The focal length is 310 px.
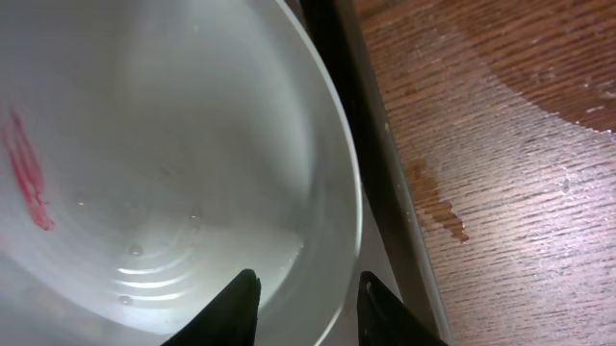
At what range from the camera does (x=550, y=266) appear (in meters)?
0.110

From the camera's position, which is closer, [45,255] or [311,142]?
[311,142]

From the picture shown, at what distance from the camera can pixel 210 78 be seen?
10.2cm

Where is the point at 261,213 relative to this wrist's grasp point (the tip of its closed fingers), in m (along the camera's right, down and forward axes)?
(-0.016, -0.019, 0.020)

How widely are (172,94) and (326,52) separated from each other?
0.053m

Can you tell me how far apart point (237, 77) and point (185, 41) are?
0.020 meters

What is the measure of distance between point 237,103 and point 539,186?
103 millimetres

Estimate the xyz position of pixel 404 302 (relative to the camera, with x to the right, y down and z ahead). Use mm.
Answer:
(39, 52, 123)

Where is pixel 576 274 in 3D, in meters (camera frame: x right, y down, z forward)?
(0.096, 0.036, 0.109)

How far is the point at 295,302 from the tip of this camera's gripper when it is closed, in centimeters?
3.1

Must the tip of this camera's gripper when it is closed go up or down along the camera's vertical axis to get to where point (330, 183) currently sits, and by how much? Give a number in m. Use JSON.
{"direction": "up", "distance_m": 0.031}

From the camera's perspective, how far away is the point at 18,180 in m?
0.121

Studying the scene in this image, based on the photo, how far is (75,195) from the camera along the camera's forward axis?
121 millimetres

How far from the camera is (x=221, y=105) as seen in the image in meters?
0.104

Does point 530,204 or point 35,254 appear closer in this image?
point 530,204

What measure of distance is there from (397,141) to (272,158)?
0.042m

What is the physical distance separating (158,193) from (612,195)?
15.5 centimetres

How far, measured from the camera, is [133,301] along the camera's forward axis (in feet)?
0.440

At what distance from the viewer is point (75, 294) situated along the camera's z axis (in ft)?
0.448

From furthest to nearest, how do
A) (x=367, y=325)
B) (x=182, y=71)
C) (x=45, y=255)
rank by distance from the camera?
(x=45, y=255)
(x=182, y=71)
(x=367, y=325)

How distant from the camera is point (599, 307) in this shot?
0.112m

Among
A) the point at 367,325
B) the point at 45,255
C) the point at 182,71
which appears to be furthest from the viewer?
the point at 45,255

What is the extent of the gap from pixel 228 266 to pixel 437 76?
0.101 meters

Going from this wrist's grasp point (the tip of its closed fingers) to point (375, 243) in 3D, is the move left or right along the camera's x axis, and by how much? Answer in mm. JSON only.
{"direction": "right", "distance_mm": 26}

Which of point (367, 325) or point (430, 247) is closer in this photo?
point (367, 325)

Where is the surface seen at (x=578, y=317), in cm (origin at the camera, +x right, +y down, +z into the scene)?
(10.1, 5.4, 11.5)

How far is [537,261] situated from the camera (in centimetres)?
11.0
